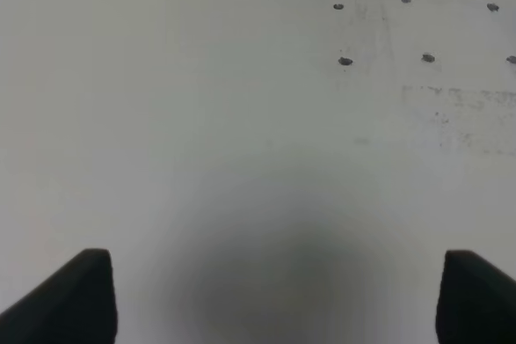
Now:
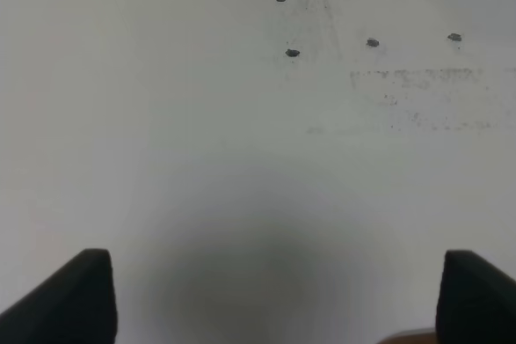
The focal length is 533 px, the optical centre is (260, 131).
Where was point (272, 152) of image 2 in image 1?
[317, 158]
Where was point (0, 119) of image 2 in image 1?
[58, 100]
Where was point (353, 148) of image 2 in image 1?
[399, 162]
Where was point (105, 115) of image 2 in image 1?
[157, 106]
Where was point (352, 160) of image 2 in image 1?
[397, 174]
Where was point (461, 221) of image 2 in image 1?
[504, 248]
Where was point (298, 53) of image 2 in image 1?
[351, 62]
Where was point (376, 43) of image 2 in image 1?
[432, 59]
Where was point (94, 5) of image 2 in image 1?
out of view
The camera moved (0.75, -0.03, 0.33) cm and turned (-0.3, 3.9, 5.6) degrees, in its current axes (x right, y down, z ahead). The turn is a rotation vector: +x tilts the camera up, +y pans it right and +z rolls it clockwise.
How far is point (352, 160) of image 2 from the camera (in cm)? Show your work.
In image 1: (397, 174)
Lens distortion: small
With the camera's turn undone = (397, 174) rotated by (0.3, -3.9, -5.6) degrees = (362, 159)
Shift in x = 362 − 352 = 10 px
Pixels from centre = 362 − 260 = 102 px
Depth = (focal length × move right − pixels from centre × move ahead) / shift = (533 × 0.75 − 102 × 0.33) / 10 = (399.75 − 33.66) / 10 = 366.09 / 10 = 36.6 cm
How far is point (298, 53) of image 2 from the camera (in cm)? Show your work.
In image 1: (351, 62)
Lens distortion: small
With the camera's turn undone = (351, 62) rotated by (0.3, -3.9, -5.6) degrees = (307, 53)
Shift in x = 307 − 298 = 9 px, too small to triangulate
Depth ≈ 43.4 cm
